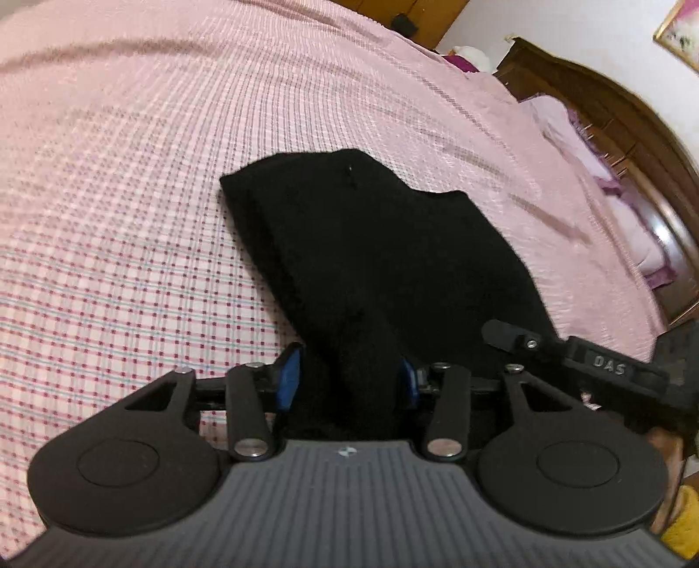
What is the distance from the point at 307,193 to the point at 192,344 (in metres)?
0.119

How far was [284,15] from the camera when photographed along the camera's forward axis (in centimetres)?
63.6

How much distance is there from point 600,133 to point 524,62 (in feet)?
2.438

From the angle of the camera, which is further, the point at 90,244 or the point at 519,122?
the point at 519,122

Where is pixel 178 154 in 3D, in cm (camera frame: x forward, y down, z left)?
(20.1, -9.1, 12.4)

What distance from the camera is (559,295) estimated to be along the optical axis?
0.384m

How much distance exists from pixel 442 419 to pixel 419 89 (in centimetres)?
74.5

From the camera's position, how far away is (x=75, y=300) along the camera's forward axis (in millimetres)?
118

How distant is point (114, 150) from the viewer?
0.173m

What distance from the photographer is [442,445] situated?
6.2 cm

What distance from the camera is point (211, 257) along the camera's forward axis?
0.570 feet

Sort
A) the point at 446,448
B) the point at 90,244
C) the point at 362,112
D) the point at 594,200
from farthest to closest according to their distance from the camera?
the point at 594,200
the point at 362,112
the point at 90,244
the point at 446,448

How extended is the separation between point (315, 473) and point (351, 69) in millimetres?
571

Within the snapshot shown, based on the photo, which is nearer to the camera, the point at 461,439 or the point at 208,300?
the point at 461,439

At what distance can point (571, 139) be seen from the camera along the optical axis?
1.118 meters

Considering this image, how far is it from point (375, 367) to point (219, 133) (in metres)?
0.217

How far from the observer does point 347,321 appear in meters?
0.167

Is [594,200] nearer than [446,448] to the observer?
No

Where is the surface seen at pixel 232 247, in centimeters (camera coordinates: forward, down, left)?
(18.5, -2.0, 7.0)

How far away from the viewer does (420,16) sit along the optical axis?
6.689ft

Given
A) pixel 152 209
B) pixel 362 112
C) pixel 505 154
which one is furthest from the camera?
pixel 505 154

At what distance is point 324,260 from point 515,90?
1.918 m

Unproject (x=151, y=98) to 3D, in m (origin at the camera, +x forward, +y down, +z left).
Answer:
(0.220, -0.163, 0.178)
